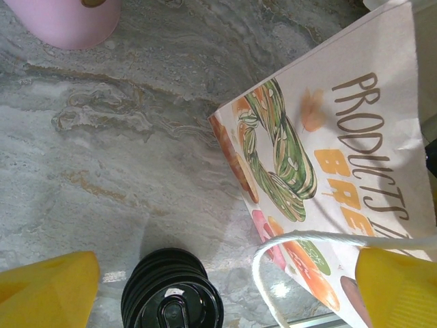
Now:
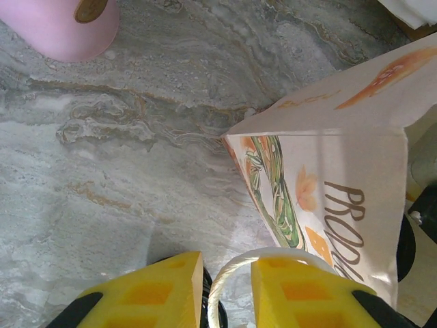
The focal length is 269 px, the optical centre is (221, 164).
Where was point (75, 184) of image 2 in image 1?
[69, 173]
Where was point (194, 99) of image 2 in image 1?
[192, 92]
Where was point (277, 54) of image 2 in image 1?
[273, 53]
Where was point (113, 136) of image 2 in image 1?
[110, 125]
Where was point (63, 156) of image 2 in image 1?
[58, 143]
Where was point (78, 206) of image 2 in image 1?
[71, 195]
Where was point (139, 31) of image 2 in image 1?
[140, 23]
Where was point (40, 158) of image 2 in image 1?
[34, 145]
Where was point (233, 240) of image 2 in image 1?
[227, 234]
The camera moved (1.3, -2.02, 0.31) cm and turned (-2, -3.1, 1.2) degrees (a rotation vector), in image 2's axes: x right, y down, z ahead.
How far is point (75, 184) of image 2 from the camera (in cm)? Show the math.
Match in image 1: (69, 173)
Lens distortion: small
Without the rotation = (69, 173) rotated by (2, 3.1, -1.2) degrees = (88, 166)
Parallax in y = 166 - 184 = -18 px
Pixels from centre = 166 - 164 = 2 px
Depth = (focal length · move down - pixels from centre · move ahead) / parallax = (269 · (-2.02) - 2 · 0.31) / (-18) = (-543.38 - 0.62) / (-18) = -544 / (-18) = 30.2 cm
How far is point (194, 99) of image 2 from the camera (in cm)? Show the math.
Match in image 1: (192, 92)
Lens distortion: small
Without the rotation = (192, 92) rotated by (2, 3.1, -1.2) degrees = (205, 83)
Parallax in y = 83 - 99 = -16 px
Pixels from centre = 83 - 164 = -81 px
Depth = (focal length · move down - pixels from centre · move ahead) / parallax = (269 · (-2.02) - (-81) · 0.31) / (-16) = (-543.38 - (-25.11)) / (-16) = -518.27 / (-16) = 32.4 cm
